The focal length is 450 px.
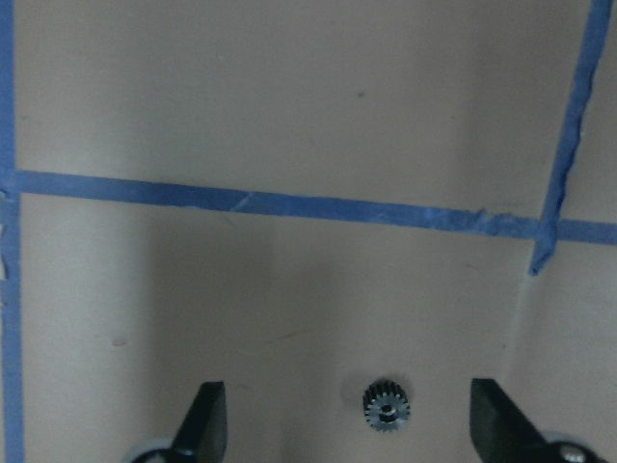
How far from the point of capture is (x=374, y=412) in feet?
0.697

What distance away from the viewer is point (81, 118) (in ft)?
0.628

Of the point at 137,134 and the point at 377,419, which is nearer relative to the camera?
the point at 137,134

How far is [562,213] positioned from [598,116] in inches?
1.74

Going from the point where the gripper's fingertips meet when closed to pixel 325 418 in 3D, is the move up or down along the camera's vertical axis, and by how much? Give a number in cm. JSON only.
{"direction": "down", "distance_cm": 3.5}

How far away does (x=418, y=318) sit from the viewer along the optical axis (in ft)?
0.695

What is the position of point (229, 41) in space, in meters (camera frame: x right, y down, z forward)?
(-0.034, -0.079, 0.186)

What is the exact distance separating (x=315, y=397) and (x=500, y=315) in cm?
9.8

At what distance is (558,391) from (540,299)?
0.050m

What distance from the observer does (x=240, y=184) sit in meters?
0.198

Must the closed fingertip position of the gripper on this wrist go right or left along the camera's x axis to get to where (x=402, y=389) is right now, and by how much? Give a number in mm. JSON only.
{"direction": "right", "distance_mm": 32}

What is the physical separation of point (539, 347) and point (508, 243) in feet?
0.182

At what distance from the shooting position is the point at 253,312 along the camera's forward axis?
21.0 cm

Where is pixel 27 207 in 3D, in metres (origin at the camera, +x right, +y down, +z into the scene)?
(-0.127, -0.011, 0.199)

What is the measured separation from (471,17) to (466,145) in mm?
52

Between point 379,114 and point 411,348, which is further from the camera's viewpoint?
point 411,348

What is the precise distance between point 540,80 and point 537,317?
0.108 meters

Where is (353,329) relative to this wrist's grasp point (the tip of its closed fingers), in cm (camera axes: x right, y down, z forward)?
(0.8, -1.2, 5.3)

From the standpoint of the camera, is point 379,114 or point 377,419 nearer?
point 379,114

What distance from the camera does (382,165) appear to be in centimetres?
19.6

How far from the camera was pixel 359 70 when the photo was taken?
18.8 centimetres

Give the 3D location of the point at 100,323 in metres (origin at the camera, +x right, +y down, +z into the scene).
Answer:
(-0.099, 0.043, 0.211)

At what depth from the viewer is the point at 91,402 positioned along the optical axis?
22.0 centimetres

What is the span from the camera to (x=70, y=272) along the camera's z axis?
0.206m

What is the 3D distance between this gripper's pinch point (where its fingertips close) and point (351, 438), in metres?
0.081
